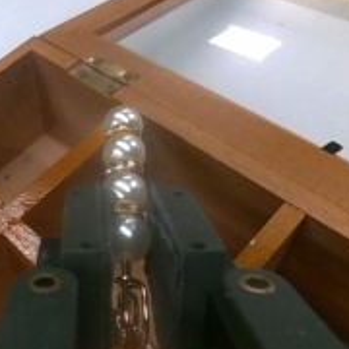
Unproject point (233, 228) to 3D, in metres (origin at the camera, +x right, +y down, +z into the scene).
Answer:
(0.019, 0.018, 0.148)

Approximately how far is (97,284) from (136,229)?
0.017 m

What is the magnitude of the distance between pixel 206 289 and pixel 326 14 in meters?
0.214

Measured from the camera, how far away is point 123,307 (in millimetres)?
82

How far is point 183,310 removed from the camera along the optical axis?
0.243 feet

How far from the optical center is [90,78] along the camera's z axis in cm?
16.3

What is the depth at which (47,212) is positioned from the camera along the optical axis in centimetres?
13.4

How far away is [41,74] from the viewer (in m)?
0.178

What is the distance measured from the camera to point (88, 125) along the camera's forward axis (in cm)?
17.9

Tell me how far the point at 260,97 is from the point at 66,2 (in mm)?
149

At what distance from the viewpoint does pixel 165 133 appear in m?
0.146

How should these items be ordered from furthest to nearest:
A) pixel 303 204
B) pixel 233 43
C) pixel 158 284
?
1. pixel 233 43
2. pixel 303 204
3. pixel 158 284

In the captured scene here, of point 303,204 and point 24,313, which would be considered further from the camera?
point 303,204

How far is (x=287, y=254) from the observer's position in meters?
0.140

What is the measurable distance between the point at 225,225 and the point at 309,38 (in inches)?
5.33

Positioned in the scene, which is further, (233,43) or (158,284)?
(233,43)

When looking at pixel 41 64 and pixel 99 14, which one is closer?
pixel 41 64

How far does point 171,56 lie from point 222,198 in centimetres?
12.1

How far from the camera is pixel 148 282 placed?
0.089 meters

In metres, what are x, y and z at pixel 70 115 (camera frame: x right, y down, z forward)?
(-0.046, -0.026, 0.184)

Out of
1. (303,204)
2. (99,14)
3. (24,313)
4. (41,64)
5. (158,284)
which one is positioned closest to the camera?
(24,313)

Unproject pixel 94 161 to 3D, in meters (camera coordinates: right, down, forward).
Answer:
(-0.026, -0.004, 0.136)

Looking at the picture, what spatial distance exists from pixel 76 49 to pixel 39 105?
0.035 metres
